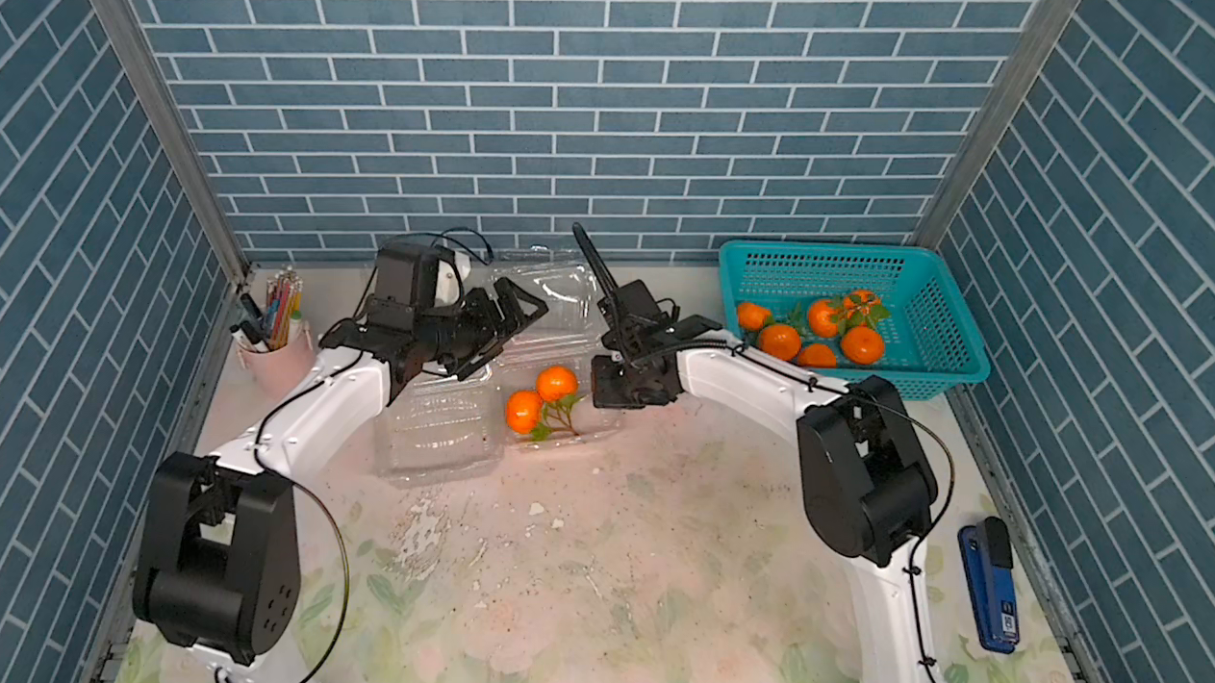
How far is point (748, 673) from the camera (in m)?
0.821
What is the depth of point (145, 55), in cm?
95.4
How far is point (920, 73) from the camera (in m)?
1.003
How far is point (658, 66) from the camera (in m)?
0.990
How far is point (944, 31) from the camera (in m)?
0.949
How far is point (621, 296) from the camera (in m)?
0.822
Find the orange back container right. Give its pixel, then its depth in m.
(861, 344), 1.076 m
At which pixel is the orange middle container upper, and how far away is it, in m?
(822, 313), 1.098 m
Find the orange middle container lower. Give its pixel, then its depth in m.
(863, 299), 1.103 m
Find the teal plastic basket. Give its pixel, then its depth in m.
(930, 348), 1.084 m
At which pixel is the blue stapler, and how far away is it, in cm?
(986, 544), 87.5 cm
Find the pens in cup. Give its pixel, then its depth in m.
(265, 327), 1.003 m
